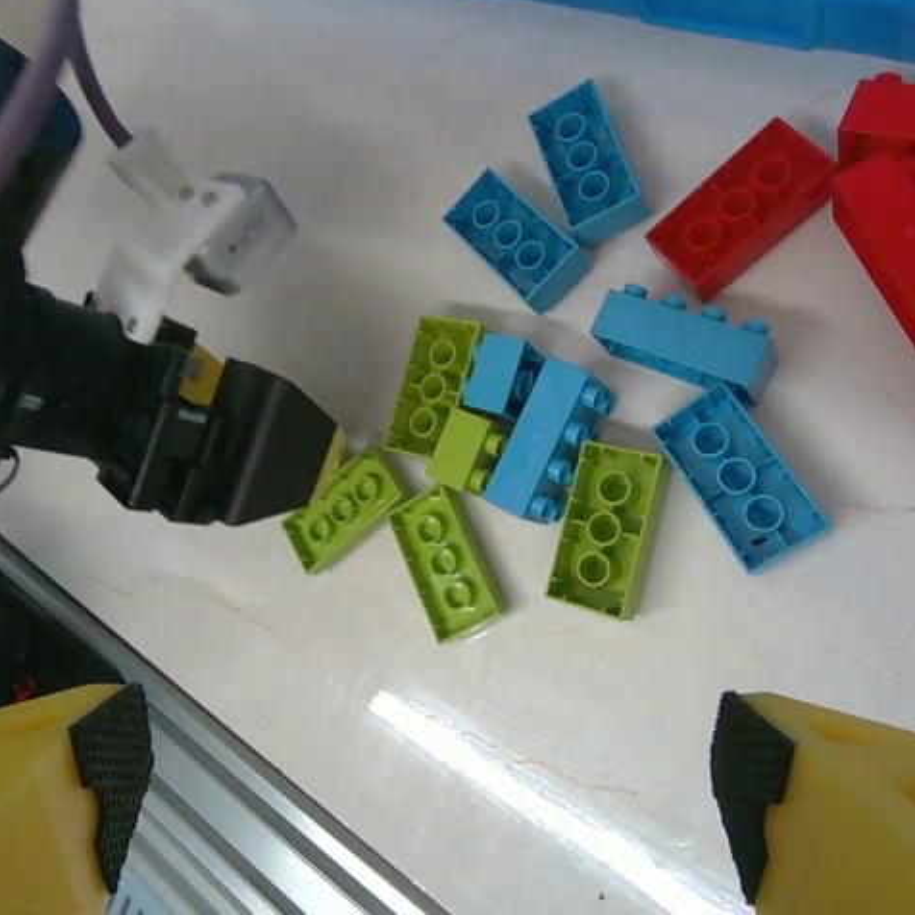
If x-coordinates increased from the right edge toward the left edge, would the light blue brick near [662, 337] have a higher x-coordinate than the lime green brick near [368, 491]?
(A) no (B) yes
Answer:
(A) no
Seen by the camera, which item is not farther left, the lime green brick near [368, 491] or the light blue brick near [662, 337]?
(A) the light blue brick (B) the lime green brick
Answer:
(A) the light blue brick
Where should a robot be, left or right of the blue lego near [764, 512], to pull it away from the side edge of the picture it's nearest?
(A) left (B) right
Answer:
(A) left
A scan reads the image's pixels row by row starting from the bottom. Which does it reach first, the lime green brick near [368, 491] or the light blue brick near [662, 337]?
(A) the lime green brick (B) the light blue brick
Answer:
(A) the lime green brick
